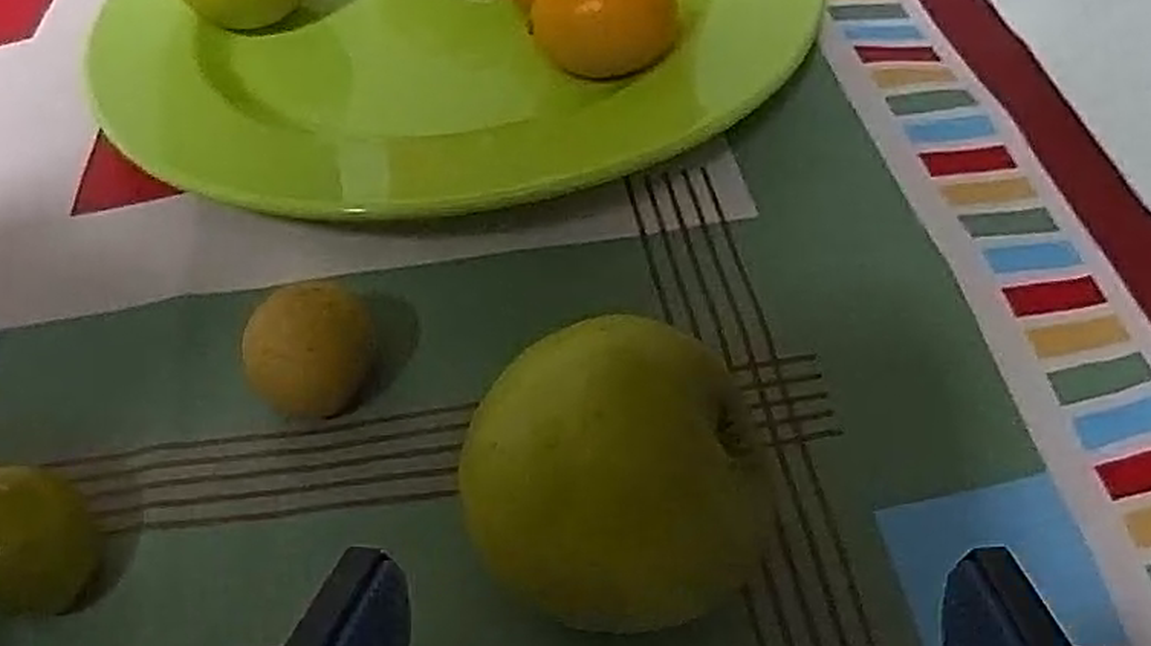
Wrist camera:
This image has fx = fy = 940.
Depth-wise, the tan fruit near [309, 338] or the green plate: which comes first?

The tan fruit.

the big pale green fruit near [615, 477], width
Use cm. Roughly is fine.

Around 4 cm.

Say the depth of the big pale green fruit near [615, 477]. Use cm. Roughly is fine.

Around 12 cm.

